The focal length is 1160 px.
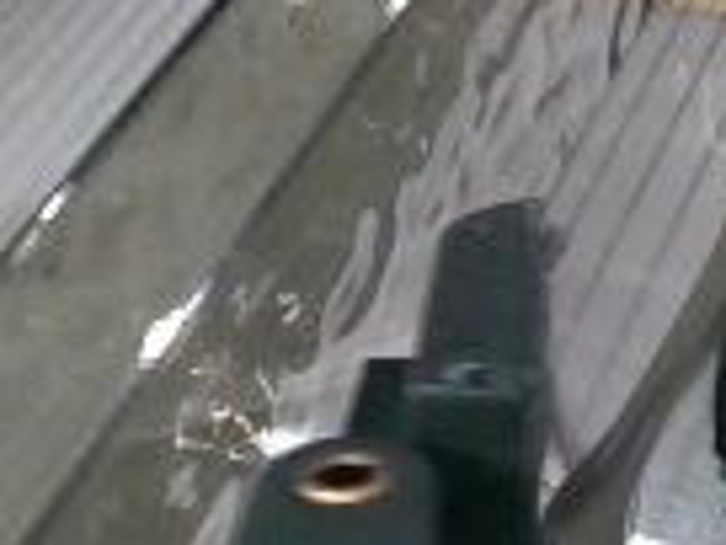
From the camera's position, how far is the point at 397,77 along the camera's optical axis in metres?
0.18

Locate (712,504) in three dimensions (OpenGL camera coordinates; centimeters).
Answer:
(6.1, -4.0, -19.6)

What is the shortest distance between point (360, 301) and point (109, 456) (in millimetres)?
54

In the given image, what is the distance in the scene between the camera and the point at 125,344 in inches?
7.65

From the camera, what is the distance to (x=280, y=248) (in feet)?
0.57

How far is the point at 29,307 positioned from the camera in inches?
6.83

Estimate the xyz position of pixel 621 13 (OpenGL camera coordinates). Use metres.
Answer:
(0.058, 0.058, -0.252)

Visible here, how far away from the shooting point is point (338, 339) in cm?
19.2

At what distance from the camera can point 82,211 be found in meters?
0.18

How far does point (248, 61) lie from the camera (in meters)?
0.20

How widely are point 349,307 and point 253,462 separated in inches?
1.16

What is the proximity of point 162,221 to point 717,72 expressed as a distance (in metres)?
0.13

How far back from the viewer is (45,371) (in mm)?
181

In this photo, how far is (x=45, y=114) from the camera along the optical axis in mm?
304

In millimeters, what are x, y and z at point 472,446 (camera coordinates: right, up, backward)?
(7, -11, -74)

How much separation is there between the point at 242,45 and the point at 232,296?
0.164 ft
